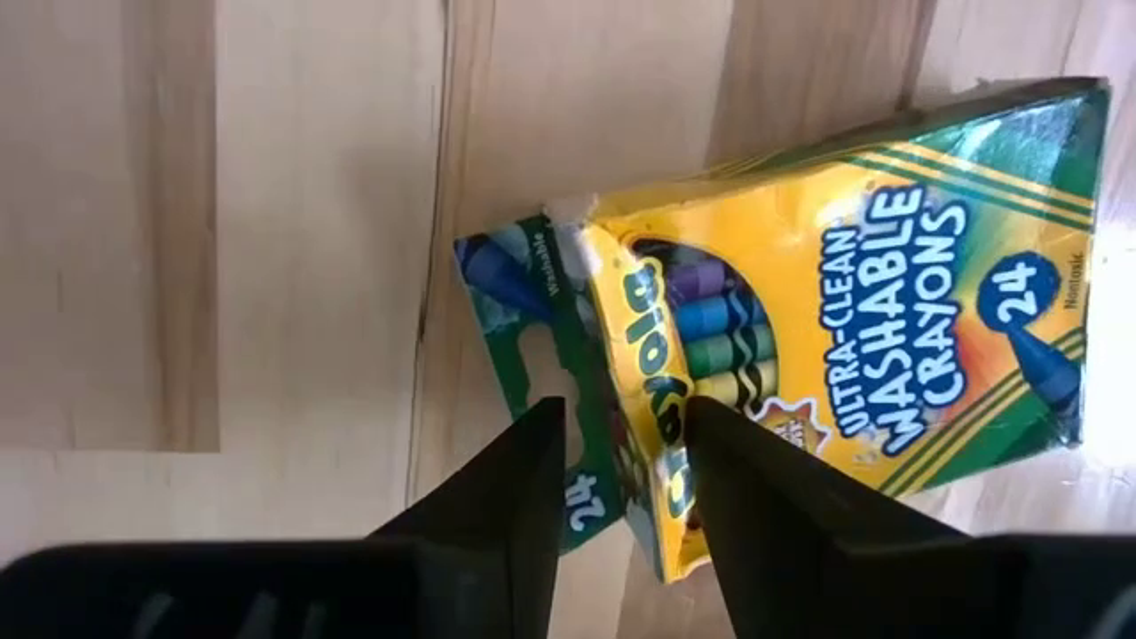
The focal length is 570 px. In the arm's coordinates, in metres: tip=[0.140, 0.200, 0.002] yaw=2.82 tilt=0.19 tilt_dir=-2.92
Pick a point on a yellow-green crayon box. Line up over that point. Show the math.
Yellow-green crayon box: pixel (838, 283)
Going straight down, the gripper lands at: (634, 415)
Error right in the picture ≈ 0.037 m
Error up in the picture ≈ 0.026 m
Picture right, in the arm's axes = (cos(yaw), sin(yaw)) = (cos(2.82), sin(2.82)) = (-0.949, 0.316)
Picture up, in the arm's axes = (-sin(yaw), cos(yaw)) = (-0.316, -0.949)
Move = error right × picture right + error up × picture up = 0.037 × (-0.949, 0.316) + 0.026 × (-0.316, -0.949) = (-0.043, -0.013) m
Target = tip + move = (0.140, 0.200) + (-0.043, -0.013) = (0.097, 0.187) m
Distance to move = √((-0.043)² + (-0.013)²) = 0.045 m
Lined up before moving (within 0.02 m)? 0.045 ≥ 0.02, so no
